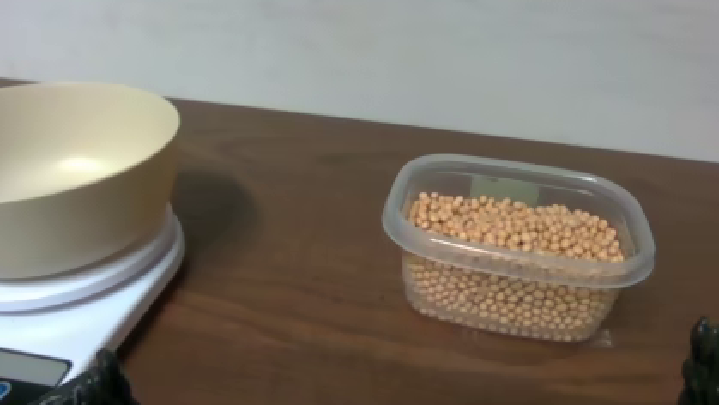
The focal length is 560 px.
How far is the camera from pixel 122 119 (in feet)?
1.305

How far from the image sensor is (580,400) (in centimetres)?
30.2

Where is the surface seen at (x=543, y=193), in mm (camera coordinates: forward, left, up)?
(383, -129, 7)

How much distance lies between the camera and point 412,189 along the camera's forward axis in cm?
37.0

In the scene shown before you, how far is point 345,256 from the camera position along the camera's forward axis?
1.351ft

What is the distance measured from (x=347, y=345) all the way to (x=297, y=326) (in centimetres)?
3.5

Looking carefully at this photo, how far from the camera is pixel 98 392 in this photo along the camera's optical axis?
9.4 centimetres

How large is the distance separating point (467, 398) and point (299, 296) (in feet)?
0.424

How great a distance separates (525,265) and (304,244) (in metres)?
0.185

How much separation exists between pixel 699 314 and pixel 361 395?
24.0cm

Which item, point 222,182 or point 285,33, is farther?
point 285,33

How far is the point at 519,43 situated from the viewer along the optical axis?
1.831 feet

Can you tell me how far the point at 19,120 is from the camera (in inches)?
15.42

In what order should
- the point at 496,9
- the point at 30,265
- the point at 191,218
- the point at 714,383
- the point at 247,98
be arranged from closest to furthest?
the point at 714,383, the point at 30,265, the point at 191,218, the point at 496,9, the point at 247,98

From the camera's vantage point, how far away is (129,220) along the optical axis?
32.5cm

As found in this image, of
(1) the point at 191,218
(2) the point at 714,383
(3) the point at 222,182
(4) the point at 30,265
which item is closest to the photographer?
(2) the point at 714,383

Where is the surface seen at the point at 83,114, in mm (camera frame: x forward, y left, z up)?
(402, 194, 62)

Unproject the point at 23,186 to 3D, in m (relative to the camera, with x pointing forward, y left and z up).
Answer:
(0.392, 0.229, 0.011)

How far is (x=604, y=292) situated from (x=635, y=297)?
0.311 ft

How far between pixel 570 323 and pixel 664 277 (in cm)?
12.9

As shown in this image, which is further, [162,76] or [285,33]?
[162,76]

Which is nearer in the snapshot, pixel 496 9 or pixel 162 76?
pixel 496 9

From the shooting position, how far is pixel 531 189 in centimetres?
38.4
